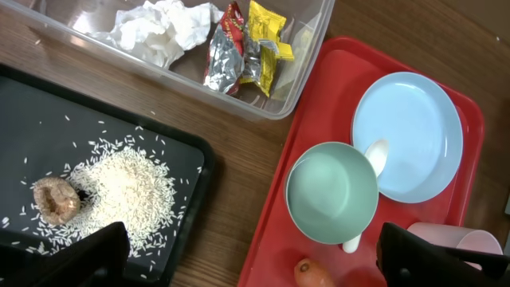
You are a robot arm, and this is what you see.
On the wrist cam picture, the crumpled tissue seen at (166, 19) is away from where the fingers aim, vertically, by 2.8 inches up.
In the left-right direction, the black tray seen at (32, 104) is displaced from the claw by 9.7 inches left.
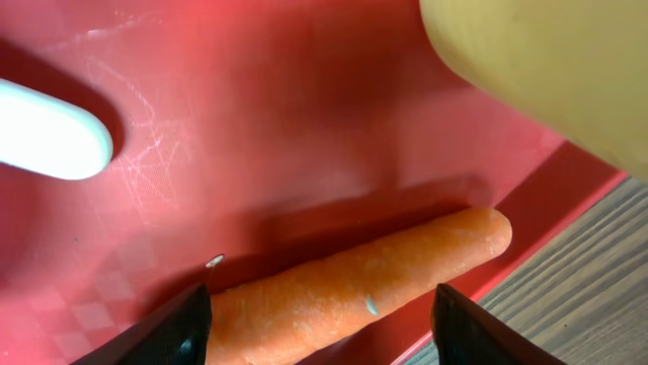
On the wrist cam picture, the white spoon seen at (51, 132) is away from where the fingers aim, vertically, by 1.9 inches up.
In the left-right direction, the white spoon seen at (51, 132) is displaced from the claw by 2.7 inches left.
